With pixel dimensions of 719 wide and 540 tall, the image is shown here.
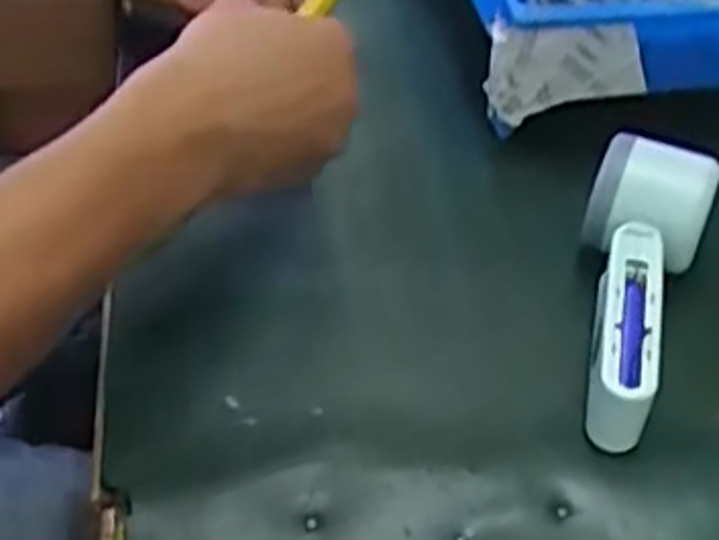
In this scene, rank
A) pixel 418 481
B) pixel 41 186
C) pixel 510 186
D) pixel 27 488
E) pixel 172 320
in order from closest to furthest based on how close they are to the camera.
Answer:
pixel 41 186
pixel 418 481
pixel 172 320
pixel 510 186
pixel 27 488

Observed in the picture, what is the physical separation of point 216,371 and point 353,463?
0.244 feet

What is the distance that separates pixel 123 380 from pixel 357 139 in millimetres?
157

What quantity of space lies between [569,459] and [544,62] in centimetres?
23.6

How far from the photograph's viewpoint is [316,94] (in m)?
0.533

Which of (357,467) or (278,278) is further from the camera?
(278,278)

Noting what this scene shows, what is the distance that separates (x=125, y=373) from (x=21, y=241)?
0.095 m

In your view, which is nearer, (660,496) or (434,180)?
(660,496)

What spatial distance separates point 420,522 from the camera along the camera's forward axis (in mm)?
448

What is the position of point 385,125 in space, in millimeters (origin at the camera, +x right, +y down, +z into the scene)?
(13, -68, 543)

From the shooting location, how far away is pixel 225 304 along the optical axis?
52.6 cm

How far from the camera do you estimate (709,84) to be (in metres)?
0.661

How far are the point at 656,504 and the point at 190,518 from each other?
19.2 cm

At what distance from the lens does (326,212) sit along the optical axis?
548 mm

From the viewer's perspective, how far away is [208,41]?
50.8 cm

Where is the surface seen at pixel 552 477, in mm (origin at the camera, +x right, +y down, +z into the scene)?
(81, 87, 473)

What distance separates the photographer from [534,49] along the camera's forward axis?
0.607 meters

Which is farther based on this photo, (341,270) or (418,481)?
(341,270)

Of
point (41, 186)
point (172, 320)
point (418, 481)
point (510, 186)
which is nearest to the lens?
point (41, 186)

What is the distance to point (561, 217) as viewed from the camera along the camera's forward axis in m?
0.590

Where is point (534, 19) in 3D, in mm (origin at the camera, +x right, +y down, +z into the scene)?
(92, -131, 606)

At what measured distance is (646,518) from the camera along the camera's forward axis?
46.4cm

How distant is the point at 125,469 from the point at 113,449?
1.1 centimetres
